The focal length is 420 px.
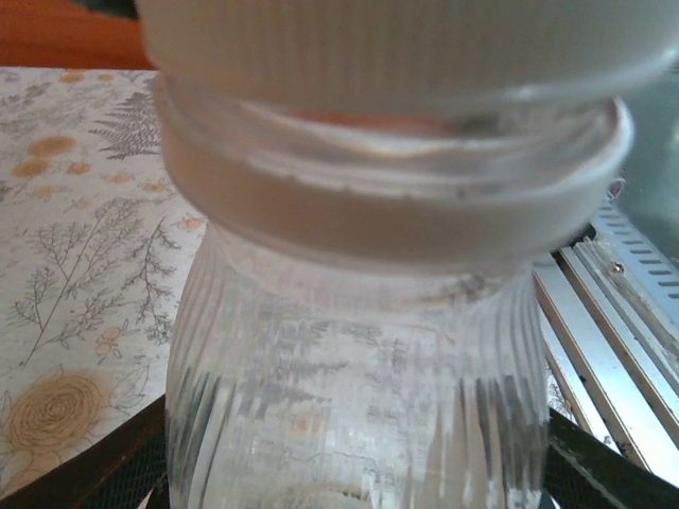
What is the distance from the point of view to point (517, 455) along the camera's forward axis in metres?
0.079

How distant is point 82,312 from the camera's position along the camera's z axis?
24.6cm

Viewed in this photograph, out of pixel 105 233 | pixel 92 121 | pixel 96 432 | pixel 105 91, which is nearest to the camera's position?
pixel 96 432

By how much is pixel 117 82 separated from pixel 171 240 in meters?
0.329

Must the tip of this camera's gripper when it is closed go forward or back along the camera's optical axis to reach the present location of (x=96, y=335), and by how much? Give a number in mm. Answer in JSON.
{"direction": "forward", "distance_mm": 139}

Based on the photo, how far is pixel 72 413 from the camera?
0.658 feet

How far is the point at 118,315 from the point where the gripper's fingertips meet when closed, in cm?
20.1

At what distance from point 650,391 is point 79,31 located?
0.707 metres

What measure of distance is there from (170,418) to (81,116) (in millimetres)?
469

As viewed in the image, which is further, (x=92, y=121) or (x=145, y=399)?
(x=92, y=121)

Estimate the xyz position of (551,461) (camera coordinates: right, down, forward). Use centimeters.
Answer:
(3.3, 3.3, 6.4)

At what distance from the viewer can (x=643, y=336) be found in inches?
9.79

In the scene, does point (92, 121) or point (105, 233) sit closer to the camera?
point (105, 233)

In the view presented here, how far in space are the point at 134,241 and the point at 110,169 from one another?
108 mm

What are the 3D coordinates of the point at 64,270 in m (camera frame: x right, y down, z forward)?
(-0.181, 0.011, 0.269)

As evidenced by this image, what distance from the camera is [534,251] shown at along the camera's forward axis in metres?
0.303

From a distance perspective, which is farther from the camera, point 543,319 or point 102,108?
point 102,108

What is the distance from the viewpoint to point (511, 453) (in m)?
0.080

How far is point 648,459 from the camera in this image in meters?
0.196

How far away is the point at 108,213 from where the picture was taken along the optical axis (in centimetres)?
31.6

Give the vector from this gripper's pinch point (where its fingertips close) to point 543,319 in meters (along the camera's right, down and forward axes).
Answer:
(0.126, 0.008, 0.162)

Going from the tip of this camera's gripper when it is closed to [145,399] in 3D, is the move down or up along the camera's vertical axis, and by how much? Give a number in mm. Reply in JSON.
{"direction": "down", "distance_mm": 41}

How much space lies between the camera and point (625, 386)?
22.5 centimetres

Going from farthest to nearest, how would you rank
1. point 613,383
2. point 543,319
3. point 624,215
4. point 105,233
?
point 624,215 > point 105,233 > point 543,319 > point 613,383

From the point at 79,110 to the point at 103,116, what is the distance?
3.1cm

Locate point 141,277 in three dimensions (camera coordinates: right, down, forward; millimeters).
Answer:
(-130, 15, 269)

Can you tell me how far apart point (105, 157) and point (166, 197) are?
94mm
